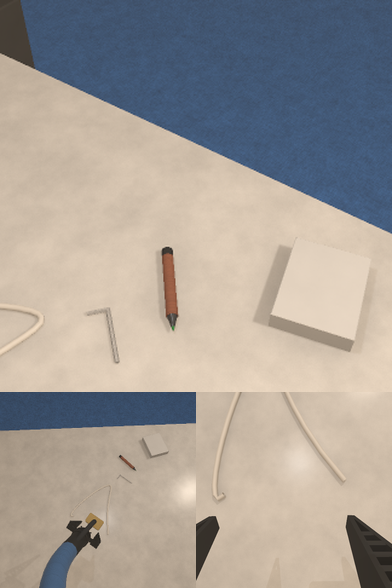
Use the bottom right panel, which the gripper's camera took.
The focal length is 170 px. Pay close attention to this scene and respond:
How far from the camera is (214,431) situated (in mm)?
253

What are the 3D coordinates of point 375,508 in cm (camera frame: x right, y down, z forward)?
(10.7, 2.4, 22.1)

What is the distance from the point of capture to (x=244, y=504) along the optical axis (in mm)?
239

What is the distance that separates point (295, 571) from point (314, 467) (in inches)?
5.58

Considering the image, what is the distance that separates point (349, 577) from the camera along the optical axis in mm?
217

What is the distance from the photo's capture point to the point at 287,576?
0.737ft

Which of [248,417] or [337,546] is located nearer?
[337,546]

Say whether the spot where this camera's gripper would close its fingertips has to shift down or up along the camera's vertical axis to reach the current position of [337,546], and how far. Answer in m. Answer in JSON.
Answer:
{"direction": "down", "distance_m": 0.057}

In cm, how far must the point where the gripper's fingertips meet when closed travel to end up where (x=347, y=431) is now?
19.2

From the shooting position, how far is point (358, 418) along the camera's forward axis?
0.766ft

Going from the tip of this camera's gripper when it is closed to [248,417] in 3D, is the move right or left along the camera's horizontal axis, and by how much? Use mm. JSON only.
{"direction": "left", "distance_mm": 60}

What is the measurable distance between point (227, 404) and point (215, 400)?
0.066 feet

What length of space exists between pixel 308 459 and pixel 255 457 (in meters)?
0.076

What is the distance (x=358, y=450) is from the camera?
0.230m

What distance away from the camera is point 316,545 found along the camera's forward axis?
224 millimetres

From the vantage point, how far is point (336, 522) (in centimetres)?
22.4

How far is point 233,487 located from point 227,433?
80 millimetres

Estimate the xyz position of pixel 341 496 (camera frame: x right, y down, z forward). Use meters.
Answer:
(0.064, 0.009, 0.227)

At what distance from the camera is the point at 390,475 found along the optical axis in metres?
0.223

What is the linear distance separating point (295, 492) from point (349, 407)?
14.1cm

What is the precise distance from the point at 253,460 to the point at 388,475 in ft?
0.606

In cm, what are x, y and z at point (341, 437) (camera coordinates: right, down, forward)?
(6.6, -7.2, 23.3)
